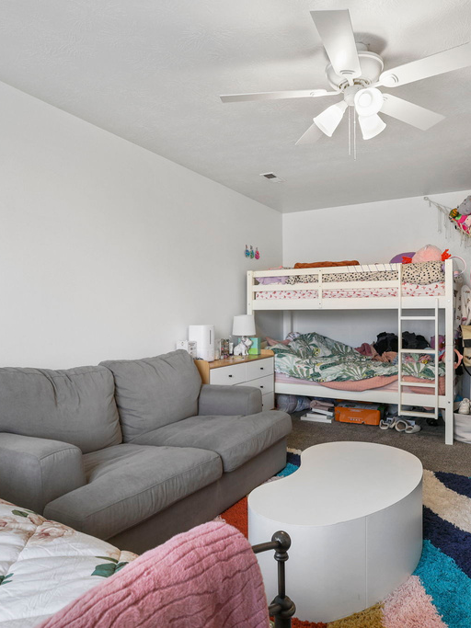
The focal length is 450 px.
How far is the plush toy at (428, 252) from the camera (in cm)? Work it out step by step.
Edge pixels: (411, 259), (450, 255)
Actual span ≈ 35.2 cm
Apparent span = √((450 - 411)² + (259 - 255)²) = 39 px
Distance = focal length × actual span / apparent span = 450 × 35.2 / 39 = 406.2 cm
